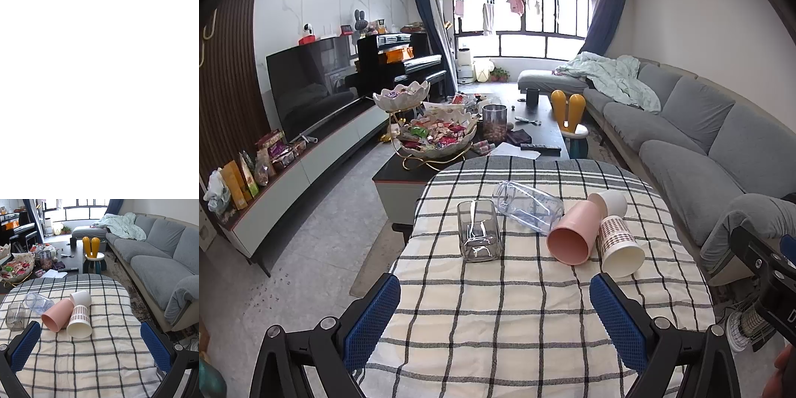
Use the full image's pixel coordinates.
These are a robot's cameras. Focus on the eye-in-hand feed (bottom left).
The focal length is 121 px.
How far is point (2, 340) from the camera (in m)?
0.306
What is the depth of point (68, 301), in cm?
40.0
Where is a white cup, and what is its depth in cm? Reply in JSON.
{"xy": [81, 298], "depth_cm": 40.8}
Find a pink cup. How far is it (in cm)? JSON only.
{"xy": [57, 315], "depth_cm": 34.2}
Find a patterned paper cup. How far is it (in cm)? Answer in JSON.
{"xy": [80, 321], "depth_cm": 31.7}
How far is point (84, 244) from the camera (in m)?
1.392
